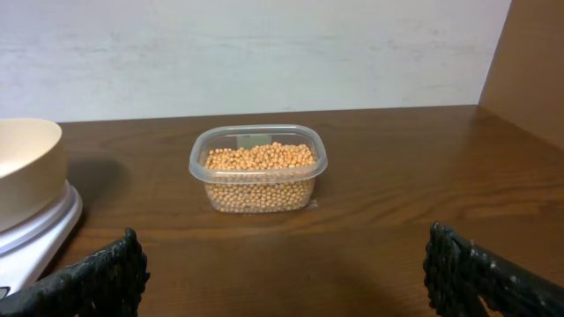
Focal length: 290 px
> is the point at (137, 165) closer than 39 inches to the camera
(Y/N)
Y
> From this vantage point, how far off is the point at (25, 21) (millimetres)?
482
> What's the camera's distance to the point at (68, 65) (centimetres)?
52.3
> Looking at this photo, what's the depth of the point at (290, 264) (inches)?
11.3
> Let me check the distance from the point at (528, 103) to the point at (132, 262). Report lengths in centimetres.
71.3
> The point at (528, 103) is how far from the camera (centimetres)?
54.9
